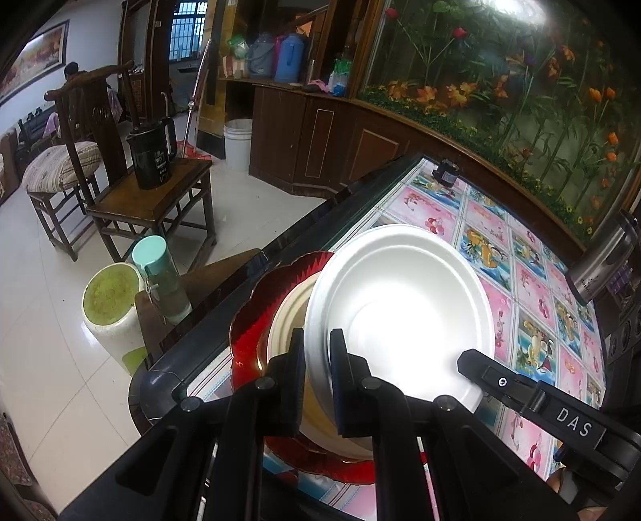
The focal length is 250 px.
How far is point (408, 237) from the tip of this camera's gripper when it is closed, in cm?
7.8

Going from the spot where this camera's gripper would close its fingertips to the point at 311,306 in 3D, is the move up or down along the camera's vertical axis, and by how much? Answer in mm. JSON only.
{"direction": "up", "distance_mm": 19}

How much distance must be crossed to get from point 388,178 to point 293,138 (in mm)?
1110

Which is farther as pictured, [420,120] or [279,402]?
[420,120]

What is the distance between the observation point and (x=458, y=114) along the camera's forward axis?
951mm

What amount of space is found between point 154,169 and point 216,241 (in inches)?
23.25

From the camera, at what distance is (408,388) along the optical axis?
0.443ft

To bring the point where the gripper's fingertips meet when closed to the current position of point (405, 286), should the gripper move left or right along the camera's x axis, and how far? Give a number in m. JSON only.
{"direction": "right", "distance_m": 0.058}

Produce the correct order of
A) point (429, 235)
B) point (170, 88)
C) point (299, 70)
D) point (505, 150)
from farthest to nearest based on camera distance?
point (170, 88) > point (299, 70) > point (505, 150) > point (429, 235)

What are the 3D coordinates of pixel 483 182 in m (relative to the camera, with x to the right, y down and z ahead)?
(0.887, -0.479, 1.042)

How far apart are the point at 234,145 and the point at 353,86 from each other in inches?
38.21

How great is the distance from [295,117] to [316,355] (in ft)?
4.873

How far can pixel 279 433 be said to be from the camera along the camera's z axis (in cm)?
6.4

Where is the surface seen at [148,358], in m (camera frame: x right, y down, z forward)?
(-0.164, 0.083, 0.187)

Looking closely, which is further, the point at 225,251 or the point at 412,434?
the point at 225,251

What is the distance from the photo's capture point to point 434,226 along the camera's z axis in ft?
1.294

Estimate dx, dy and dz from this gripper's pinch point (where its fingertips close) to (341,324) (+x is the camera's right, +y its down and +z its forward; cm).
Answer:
(1.4, -0.6, 0.6)

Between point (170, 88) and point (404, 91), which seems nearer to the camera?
point (404, 91)

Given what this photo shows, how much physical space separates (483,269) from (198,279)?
58.1 centimetres

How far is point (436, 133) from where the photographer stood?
41.30 inches

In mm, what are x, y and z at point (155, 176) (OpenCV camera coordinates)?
(-588, -346, 707)

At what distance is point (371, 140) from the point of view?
125.9 centimetres

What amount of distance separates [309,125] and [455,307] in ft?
4.708

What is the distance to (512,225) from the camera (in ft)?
1.663

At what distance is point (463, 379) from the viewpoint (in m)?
0.133

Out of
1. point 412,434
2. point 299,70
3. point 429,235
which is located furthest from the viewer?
point 299,70

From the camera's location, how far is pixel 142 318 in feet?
1.451
